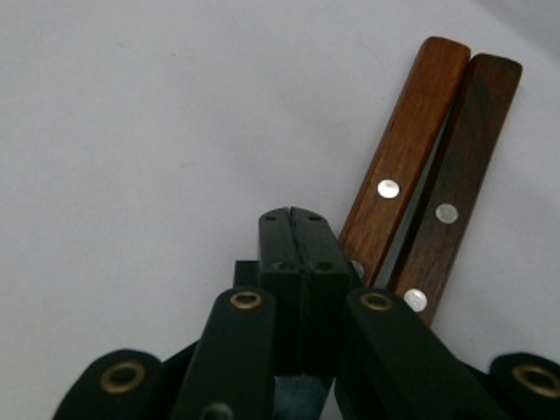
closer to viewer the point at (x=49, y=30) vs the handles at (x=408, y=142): the handles at (x=408, y=142)
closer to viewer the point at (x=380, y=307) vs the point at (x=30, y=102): the point at (x=380, y=307)
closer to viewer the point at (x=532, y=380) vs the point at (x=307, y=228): the point at (x=532, y=380)
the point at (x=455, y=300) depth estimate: 11 cm
